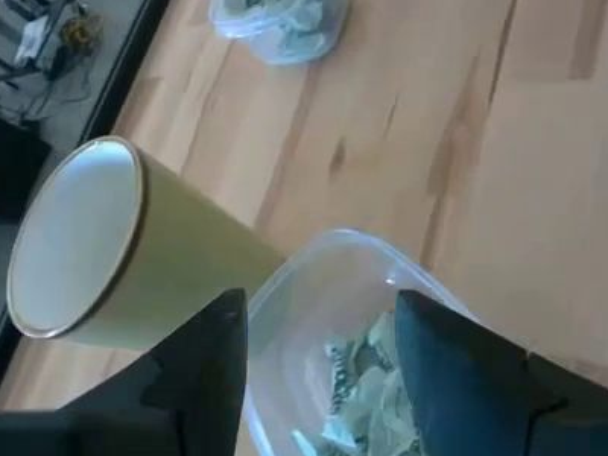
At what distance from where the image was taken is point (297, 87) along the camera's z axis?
1.129 feet

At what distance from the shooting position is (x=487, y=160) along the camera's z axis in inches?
9.67

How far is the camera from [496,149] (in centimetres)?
24.5

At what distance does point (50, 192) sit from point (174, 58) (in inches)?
10.24

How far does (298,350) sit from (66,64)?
3.152 meters

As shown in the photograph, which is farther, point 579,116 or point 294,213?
point 294,213

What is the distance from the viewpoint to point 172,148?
0.401m

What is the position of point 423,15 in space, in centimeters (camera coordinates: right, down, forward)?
(7.3, -13.0, 30.4)

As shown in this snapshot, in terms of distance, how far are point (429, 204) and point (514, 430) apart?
19.7 centimetres

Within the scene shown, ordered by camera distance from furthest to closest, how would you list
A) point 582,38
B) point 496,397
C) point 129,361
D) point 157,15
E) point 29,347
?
1. point 157,15
2. point 29,347
3. point 129,361
4. point 582,38
5. point 496,397

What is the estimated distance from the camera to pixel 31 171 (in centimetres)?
241.1

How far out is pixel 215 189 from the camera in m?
0.352

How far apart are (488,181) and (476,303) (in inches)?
2.36

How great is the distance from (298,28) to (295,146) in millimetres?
76

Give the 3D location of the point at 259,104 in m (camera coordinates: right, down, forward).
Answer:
(-0.033, -0.091, 0.360)

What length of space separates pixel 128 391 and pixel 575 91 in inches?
9.56

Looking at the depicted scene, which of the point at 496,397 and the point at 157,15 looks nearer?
the point at 496,397

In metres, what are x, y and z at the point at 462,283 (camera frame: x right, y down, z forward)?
(0.072, 0.025, 0.230)

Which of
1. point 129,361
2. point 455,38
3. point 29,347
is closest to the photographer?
point 455,38

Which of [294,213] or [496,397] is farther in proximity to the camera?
[294,213]

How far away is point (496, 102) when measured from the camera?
25.4 cm

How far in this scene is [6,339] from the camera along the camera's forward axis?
41.5 centimetres

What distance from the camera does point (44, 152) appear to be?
8.092 ft
